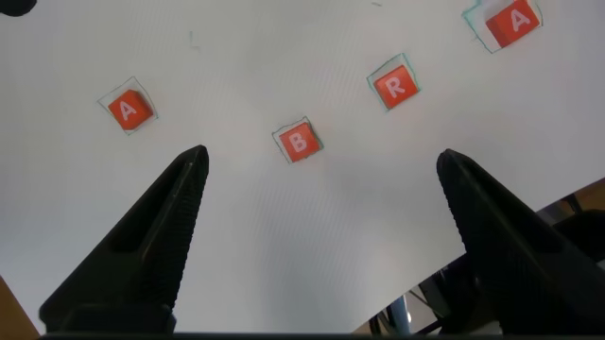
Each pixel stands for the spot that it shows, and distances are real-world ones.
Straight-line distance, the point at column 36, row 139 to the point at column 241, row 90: 24 centimeters.
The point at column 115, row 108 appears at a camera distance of 31 centimeters.
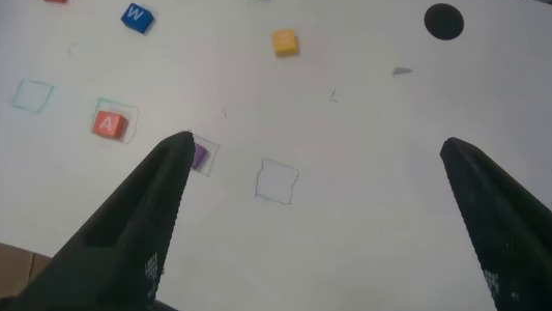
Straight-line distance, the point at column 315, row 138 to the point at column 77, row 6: 38 centimeters.
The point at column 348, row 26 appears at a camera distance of 48 centimeters.
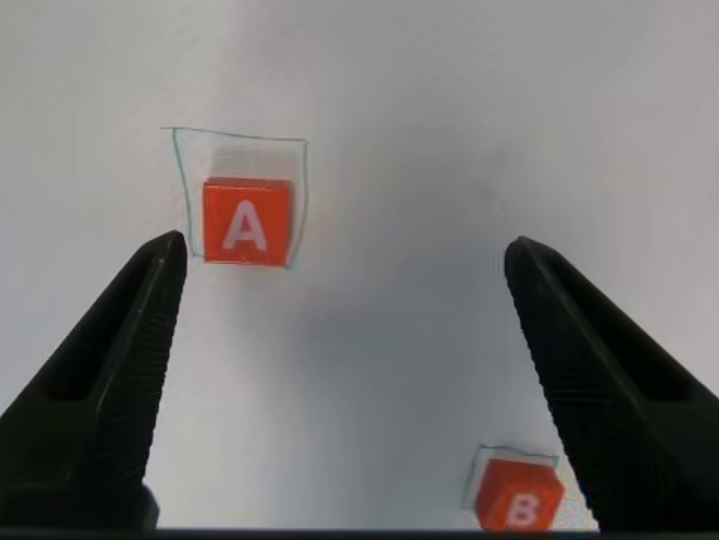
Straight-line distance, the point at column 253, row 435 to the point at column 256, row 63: 15 centimeters.
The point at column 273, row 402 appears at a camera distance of 21 centimeters.
